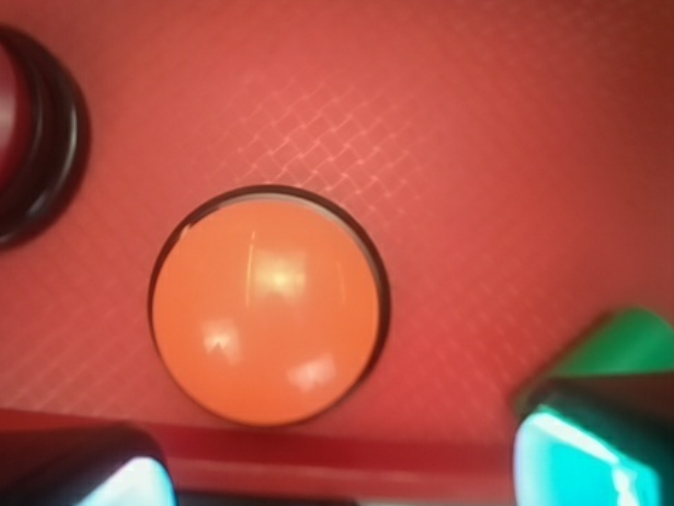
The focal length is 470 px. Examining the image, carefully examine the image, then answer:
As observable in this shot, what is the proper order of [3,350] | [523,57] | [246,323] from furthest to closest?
[523,57]
[3,350]
[246,323]

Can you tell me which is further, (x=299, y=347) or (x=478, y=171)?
(x=478, y=171)

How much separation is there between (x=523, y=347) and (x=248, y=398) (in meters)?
0.110

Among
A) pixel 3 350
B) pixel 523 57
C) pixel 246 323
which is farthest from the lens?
pixel 523 57

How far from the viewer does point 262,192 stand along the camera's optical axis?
0.156 m

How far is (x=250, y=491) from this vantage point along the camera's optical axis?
15.9cm

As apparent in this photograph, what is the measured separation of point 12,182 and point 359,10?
5.62 inches

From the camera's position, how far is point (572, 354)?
0.175 metres

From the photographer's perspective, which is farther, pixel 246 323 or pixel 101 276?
pixel 101 276

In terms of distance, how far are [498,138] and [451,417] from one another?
11.3cm

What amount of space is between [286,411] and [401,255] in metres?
0.075

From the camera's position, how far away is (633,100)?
0.645 feet

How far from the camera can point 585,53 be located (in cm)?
19.7

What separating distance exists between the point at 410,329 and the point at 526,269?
5.4 centimetres

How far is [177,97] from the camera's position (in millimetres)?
182

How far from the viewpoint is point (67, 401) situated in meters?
0.170

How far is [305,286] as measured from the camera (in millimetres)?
146

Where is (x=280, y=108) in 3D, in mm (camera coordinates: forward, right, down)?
(185, -22, -56)

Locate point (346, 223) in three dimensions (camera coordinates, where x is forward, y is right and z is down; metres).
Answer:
(0.154, 0.003, -0.010)

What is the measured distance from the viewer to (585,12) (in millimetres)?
199

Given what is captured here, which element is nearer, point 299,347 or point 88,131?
point 299,347

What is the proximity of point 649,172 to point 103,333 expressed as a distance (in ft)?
0.759

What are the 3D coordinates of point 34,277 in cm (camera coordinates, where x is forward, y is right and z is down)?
(17.2, -11.3, 0.9)
